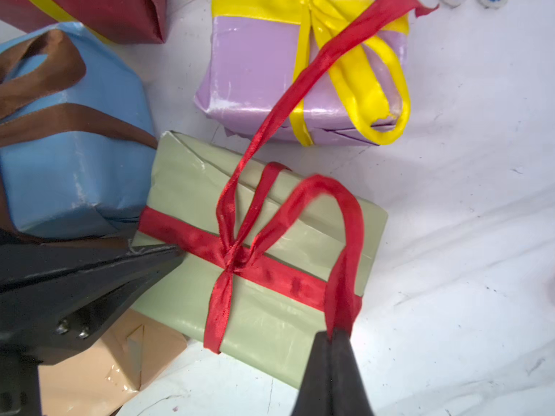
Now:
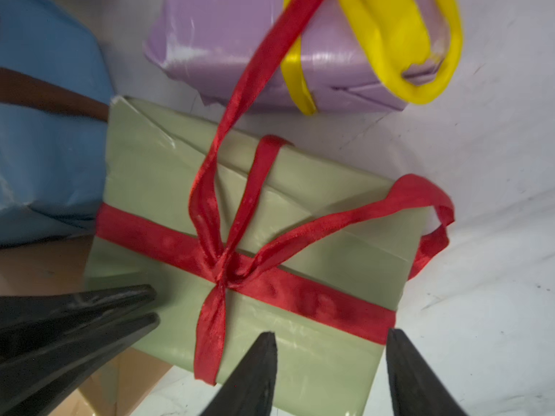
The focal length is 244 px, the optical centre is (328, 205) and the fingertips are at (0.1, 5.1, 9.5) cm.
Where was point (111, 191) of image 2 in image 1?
[153, 198]
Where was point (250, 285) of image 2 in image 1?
[252, 271]
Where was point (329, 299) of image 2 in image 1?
[312, 286]
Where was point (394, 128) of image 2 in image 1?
[373, 159]
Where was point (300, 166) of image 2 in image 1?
[293, 185]
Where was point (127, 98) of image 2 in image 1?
[173, 132]
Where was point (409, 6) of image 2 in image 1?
[374, 84]
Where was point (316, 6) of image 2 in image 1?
[315, 80]
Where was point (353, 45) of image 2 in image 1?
[338, 104]
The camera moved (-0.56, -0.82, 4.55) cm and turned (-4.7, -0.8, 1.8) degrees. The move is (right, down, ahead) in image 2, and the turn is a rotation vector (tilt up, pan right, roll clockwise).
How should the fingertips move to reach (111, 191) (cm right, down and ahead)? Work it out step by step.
Same point in image 1: (153, 198)
Lens distortion: small
Corrected for the turn = (153, 198) rotated by (4.7, 0.8, -1.8) degrees = (157, 183)
Disparity in x = 157 − 111 = 46 px
Pixels from centre = 157 − 328 = -171 px
Depth = (focal length × move right − pixels from centre × move ahead) ÷ disparity = (244 × (-0.56) − (-171) × 4.55) ÷ 46 = (-136.64 − (-778.05)) ÷ 46 = 641.41 ÷ 46 = 13.9 cm
Right of the camera = (x − centre x) × depth ÷ focal length = (111 − 328) × 13.9 ÷ 244 = -12.4 cm
Down from the camera = (y − centre y) × depth ÷ focal length = (191 − 205) × 13.9 ÷ 244 = -0.8 cm
From the fingertips = (right, down, depth) − fingertips = (-12.4, -0.8, 13.9) − (0.1, 5.1, 9.5) = (-12.5, -5.9, 4.4) cm
Between the fingers? no
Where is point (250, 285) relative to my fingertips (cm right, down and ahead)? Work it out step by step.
Same point in image 1: (252, 271)
Lens distortion: small
Corrected for the turn = (252, 271) rotated by (4.7, 0.8, -1.8) degrees = (259, 252)
Disparity in y = 252 − 285 = -33 px
Pixels from centre = 252 − 205 = 47 px
Depth = (focal length × move down − pixels from centre × move ahead) ÷ disparity = (244 × (-0.82) − 47 × 4.55) ÷ (-33) = (-200.08 − 213.85) ÷ (-33) = -413.93 ÷ (-33) = 12.5 cm
Right of the camera ≈ -4.0 cm
Down from the camera ≈ 3.8 cm
From the fingertips = (right, down, depth) − fingertips = (-4.0, 3.8, 12.5) − (0.1, 5.1, 9.5) = (-4.1, -1.3, 3.0) cm
Between the fingers? no
